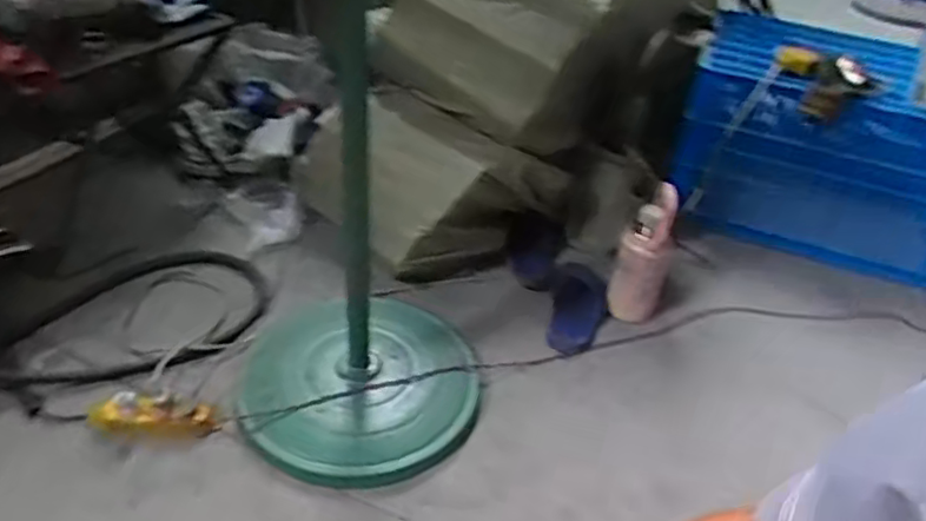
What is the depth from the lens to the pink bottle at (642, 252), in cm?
144.6
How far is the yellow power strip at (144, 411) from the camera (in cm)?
115.0
